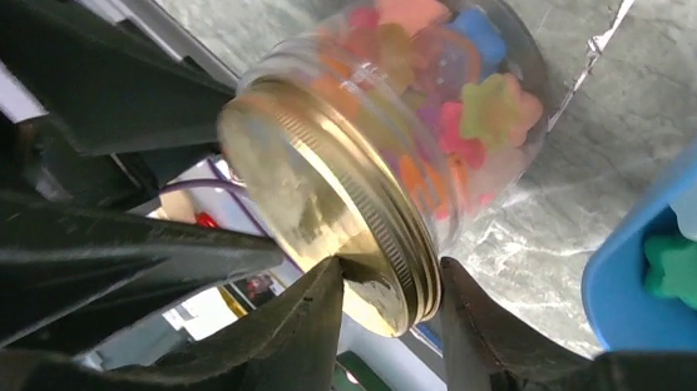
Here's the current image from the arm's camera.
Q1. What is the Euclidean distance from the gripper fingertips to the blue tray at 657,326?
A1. 80 mm

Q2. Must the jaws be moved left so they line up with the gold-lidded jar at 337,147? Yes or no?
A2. yes

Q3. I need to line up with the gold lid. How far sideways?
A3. left 15 mm

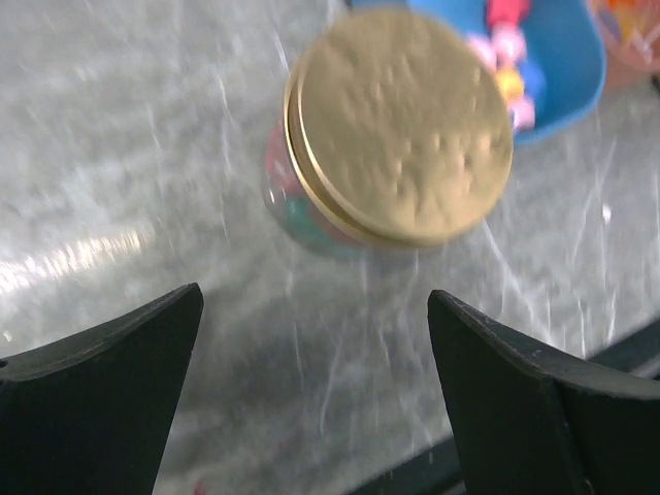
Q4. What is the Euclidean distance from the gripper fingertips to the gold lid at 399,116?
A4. 71 mm

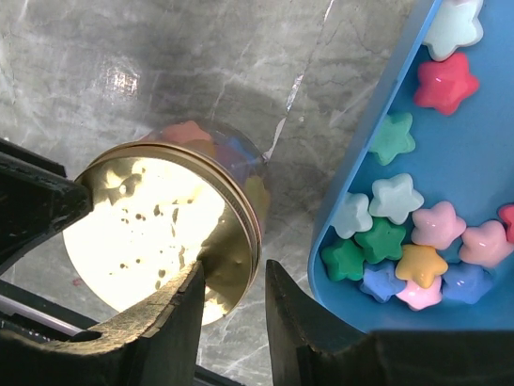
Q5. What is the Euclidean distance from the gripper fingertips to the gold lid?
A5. 35 mm

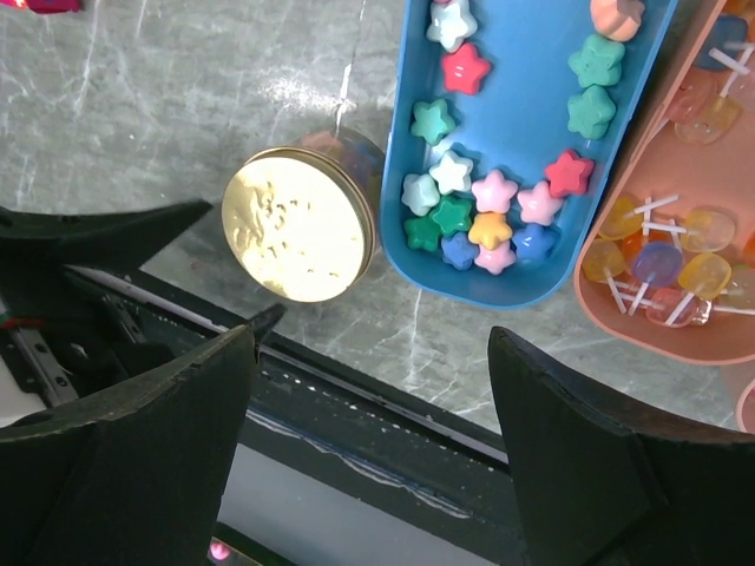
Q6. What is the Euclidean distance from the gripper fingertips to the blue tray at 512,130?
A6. 150 mm

